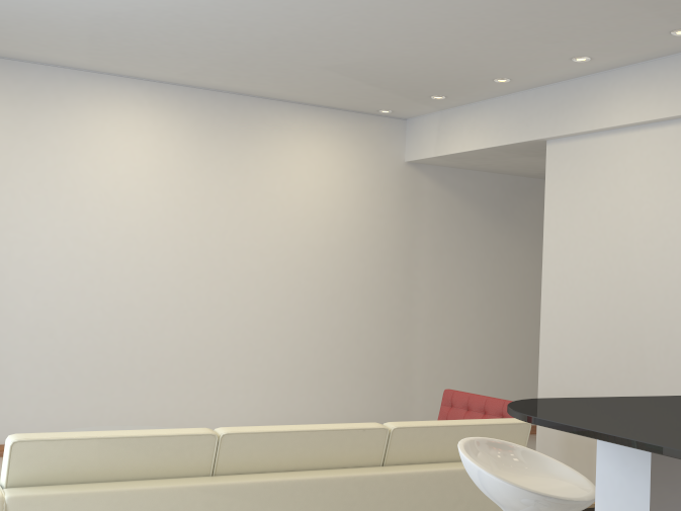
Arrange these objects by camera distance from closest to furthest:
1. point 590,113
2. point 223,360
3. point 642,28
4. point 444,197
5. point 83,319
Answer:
point 642,28, point 590,113, point 83,319, point 223,360, point 444,197

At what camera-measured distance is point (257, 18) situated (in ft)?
18.8

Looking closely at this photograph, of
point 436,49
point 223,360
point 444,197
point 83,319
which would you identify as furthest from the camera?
point 444,197

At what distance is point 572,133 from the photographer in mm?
7001

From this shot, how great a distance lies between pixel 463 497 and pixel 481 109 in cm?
468

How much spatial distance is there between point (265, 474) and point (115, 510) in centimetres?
63

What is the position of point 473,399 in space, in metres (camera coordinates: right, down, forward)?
(0.89, 0.96, 6.10)

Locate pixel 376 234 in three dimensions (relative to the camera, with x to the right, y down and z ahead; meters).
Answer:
(0.36, -0.21, 8.83)

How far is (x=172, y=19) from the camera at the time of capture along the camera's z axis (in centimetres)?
584

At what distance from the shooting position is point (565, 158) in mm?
7176

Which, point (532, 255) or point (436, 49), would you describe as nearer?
point (436, 49)

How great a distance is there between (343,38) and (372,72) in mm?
967

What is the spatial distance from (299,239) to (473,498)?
4641 millimetres

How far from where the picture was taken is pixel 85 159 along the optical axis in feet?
24.3

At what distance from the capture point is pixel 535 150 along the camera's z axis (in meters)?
7.90

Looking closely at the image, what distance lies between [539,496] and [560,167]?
4.86 metres

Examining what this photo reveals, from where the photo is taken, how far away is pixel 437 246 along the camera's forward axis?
919 centimetres

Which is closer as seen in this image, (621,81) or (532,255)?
(621,81)

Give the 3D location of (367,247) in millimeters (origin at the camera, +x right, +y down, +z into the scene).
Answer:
(265, -81, 8777)

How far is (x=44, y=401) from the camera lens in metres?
7.24

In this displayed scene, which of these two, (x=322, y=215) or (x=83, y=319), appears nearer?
(x=83, y=319)

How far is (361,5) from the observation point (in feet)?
17.7

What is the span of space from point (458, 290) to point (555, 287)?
2.18m
